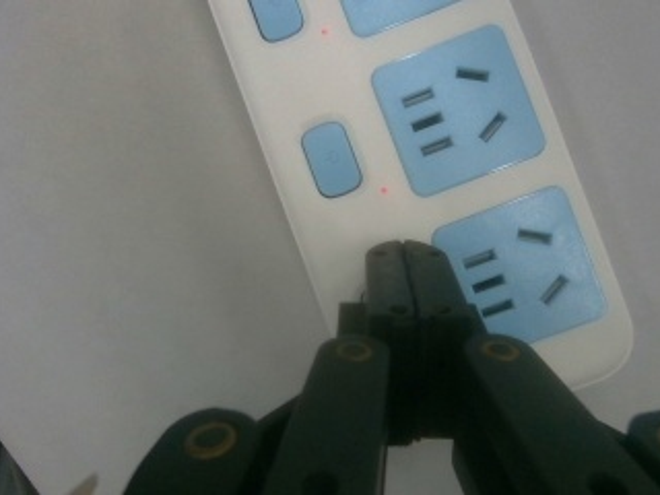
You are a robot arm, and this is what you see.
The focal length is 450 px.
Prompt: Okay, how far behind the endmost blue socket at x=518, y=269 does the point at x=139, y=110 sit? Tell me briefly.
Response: 4.1 cm farther.

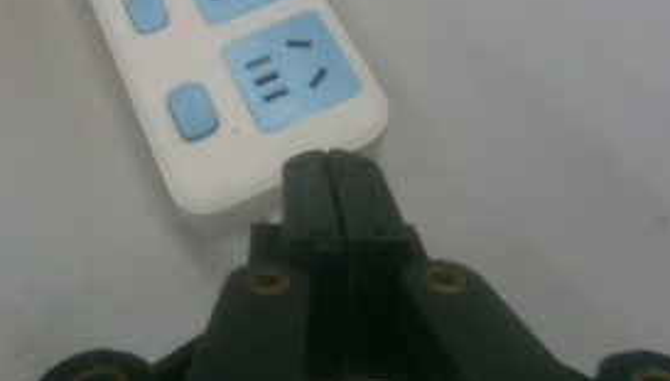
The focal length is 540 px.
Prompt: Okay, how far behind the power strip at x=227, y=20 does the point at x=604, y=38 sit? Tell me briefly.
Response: 4.0 cm farther.

